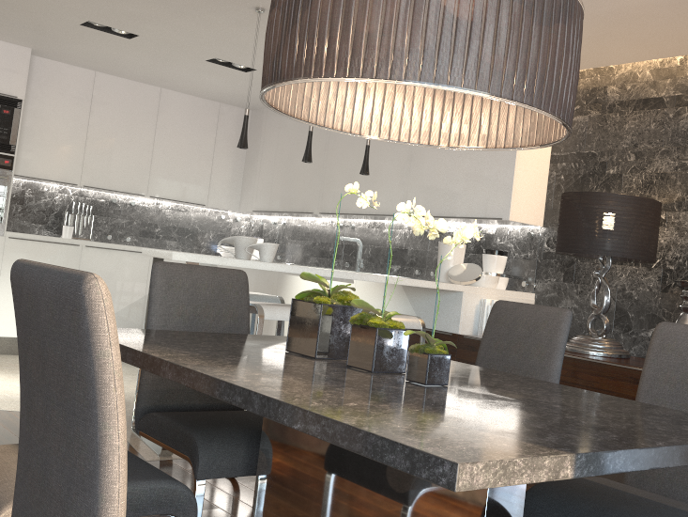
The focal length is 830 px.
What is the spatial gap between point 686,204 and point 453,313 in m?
1.59

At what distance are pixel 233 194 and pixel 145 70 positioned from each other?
1620 mm

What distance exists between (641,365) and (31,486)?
3.65 meters

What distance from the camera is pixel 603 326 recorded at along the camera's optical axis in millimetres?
4764

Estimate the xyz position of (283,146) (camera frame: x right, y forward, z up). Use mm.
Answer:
(-561, 7870, 1062)

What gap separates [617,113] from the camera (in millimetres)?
5260

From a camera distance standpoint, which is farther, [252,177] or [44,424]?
[252,177]

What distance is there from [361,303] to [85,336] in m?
1.04

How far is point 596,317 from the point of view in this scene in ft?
15.9

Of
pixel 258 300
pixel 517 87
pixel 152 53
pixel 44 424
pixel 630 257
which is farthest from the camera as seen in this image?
pixel 152 53

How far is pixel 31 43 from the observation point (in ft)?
22.2

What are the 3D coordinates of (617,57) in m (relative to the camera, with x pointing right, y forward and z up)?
(1.68, 4.93, 1.23)

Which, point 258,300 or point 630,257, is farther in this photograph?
point 258,300

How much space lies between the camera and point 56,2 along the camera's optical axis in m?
5.46

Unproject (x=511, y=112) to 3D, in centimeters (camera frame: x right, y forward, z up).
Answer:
(39, 191, 34)

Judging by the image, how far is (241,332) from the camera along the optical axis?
9.96ft

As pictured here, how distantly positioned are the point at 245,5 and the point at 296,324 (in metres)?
3.15

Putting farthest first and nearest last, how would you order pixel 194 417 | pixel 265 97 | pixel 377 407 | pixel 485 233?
pixel 485 233 > pixel 194 417 > pixel 265 97 > pixel 377 407

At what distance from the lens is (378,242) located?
709 centimetres

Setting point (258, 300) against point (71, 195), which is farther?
point (71, 195)

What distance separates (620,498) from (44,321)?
158cm

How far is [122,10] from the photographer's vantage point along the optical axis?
5447 millimetres

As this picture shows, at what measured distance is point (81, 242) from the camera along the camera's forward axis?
727 cm
